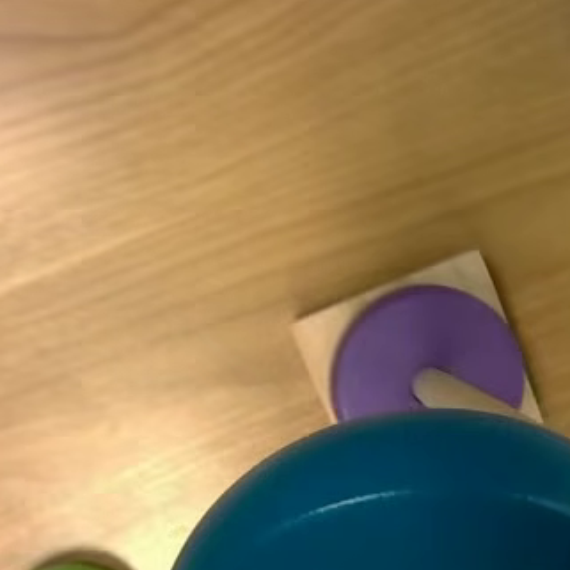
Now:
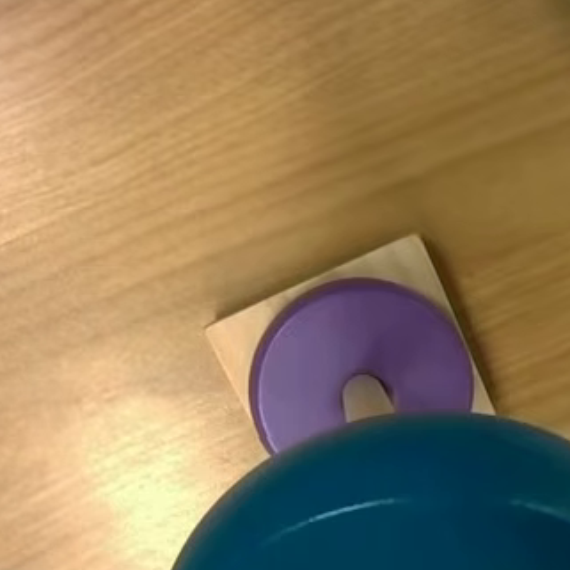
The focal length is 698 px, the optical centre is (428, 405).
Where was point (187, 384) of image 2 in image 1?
[267, 376]
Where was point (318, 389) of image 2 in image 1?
[392, 379]
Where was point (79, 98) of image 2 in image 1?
[193, 125]
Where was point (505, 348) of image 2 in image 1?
[546, 356]
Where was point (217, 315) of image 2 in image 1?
[302, 313]
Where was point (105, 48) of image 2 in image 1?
[219, 84]
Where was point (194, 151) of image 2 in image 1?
[287, 174]
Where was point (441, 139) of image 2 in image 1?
[498, 172]
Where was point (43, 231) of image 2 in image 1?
[153, 237]
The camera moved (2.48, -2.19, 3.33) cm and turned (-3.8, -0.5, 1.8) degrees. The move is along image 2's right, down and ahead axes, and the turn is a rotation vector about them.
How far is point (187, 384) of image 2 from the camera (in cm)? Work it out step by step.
In image 1: (267, 376)
Lens distortion: small
Without the rotation = (267, 376) rotated by (3.8, 0.5, -1.8) degrees = (271, 335)
Disparity in x = 271 - 187 = 84 px
Pixels from centre = 271 - 428 = -157 px
Depth = (focal length * move right - pixels from centre * move ahead) / disparity = (698 * 2.48 - (-157) * 3.33) / 84 = (1731.04 - (-522.81)) / 84 = 2253.85 / 84 = 26.8 cm
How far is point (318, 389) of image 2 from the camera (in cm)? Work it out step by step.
In image 1: (392, 379)
Lens distortion: small
Without the rotation = (392, 379) rotated by (3.8, 0.5, -1.8) degrees = (396, 334)
Disparity in x = 396 - 318 = 78 px
Pixels from centre = 396 - 428 = -32 px
Depth = (focal length * move right - pixels from centre * move ahead) / disparity = (698 * 2.48 - (-32) * 3.33) / 78 = (1731.04 - (-106.56)) / 78 = 1837.6 / 78 = 23.6 cm
